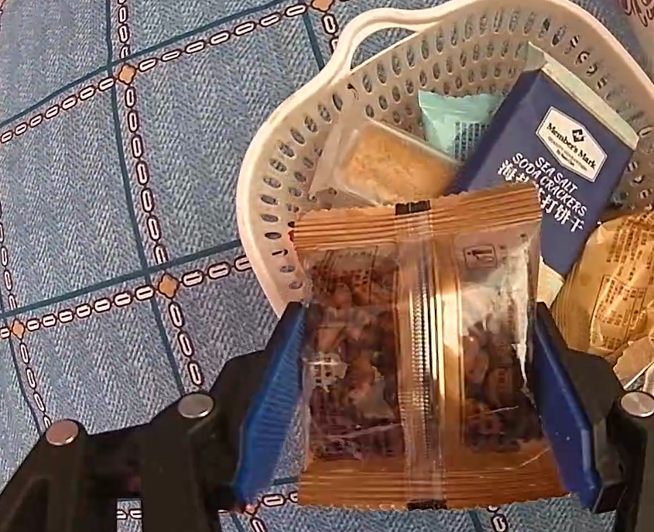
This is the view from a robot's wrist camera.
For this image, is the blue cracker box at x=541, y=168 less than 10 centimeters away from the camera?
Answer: No
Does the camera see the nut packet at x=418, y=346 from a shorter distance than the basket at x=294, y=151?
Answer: Yes
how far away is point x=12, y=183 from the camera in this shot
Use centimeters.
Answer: 26.9 centimeters
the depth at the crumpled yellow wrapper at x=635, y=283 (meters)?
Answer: 0.141 meters
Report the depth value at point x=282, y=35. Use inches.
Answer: 9.5 inches
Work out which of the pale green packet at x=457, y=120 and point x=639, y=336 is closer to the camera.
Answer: Point x=639, y=336
